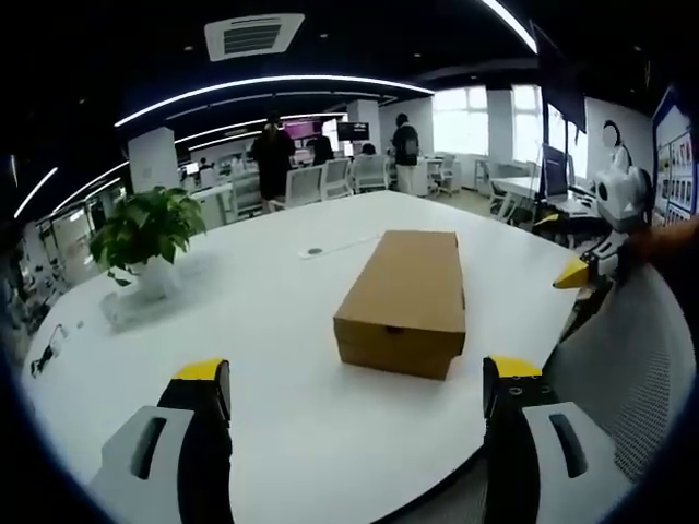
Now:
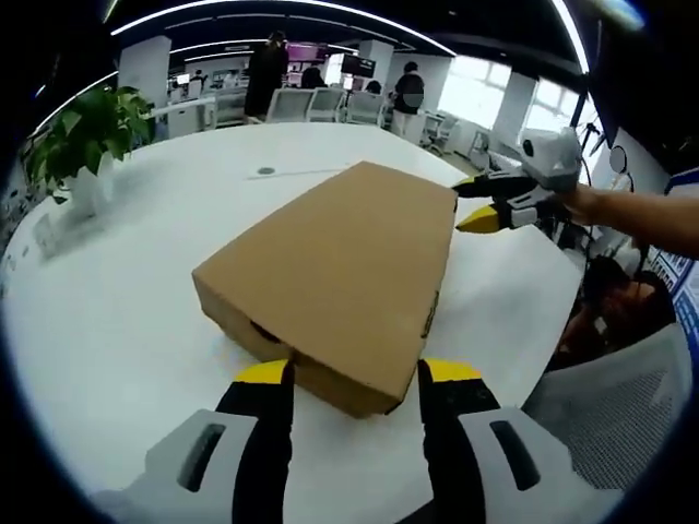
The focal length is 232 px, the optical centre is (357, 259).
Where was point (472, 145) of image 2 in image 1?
[475, 176]
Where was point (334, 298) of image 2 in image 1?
[400, 311]
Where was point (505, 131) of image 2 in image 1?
[499, 151]
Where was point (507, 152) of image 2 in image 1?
[507, 172]
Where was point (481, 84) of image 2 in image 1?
[464, 113]
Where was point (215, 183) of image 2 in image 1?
[277, 266]
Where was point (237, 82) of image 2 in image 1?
[245, 166]
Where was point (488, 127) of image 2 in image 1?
[484, 153]
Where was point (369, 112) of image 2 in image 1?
[375, 173]
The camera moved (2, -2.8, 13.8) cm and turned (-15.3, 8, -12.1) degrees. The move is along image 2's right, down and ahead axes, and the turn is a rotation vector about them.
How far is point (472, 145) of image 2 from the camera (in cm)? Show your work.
Same point in image 1: (475, 176)
Lens distortion: too large to triangulate
Estimated depth: about 410.5 cm
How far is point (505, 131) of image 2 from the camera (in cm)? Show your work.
Same point in image 1: (499, 151)
Lens distortion: too large to triangulate
Estimated depth: about 353.1 cm
